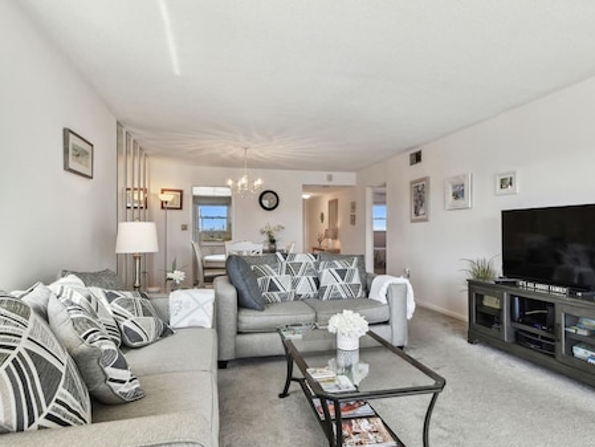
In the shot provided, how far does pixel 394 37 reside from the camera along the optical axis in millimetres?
2458

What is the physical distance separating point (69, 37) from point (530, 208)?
382 centimetres

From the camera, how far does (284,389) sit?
2555mm

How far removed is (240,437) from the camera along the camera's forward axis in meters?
2.01

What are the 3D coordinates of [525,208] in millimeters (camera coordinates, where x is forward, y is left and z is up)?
(3485, -2129, 134)

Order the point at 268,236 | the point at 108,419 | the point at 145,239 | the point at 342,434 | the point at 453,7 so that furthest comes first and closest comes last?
the point at 268,236 → the point at 145,239 → the point at 453,7 → the point at 342,434 → the point at 108,419

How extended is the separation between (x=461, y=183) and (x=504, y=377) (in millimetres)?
2447

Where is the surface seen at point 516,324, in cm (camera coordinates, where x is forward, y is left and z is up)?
(319, -188, -86)

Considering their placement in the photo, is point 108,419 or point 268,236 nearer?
point 108,419

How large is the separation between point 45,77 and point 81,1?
0.66 m

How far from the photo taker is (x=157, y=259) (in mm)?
6969

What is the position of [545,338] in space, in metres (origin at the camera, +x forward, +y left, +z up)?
(2.93, -1.95, -0.91)

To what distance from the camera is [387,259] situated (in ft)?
21.9

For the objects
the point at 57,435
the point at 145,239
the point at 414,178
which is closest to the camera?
the point at 57,435

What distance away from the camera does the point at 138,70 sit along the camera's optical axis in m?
3.06

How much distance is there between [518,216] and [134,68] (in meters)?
3.51

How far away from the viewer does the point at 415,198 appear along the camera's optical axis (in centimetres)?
562

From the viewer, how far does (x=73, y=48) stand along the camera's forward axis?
2.71m

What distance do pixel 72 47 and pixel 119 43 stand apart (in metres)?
0.38

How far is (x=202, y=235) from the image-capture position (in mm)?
7395

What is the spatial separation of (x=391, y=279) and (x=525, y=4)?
231 cm

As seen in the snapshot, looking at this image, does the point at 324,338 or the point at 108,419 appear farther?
the point at 324,338

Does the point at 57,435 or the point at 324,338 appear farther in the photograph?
the point at 324,338
